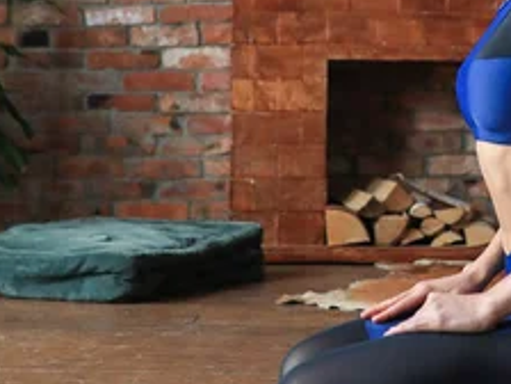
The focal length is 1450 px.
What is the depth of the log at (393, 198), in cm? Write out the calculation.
Edge pixels: (370, 194), (412, 194)
True size ≈ 14.2 cm
Size in pixels = 412 − 370 = 42 px
Depth = focal length × true size / size in pixels = 1450 × 14.2 / 42 = 490.2 cm
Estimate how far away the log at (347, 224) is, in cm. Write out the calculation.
Edge pixels: (324, 232), (369, 232)
True size ≈ 14.7 cm
Size in pixels = 369 − 324 = 45 px
Depth = focal length × true size / size in pixels = 1450 × 14.7 / 45 = 473.7 cm
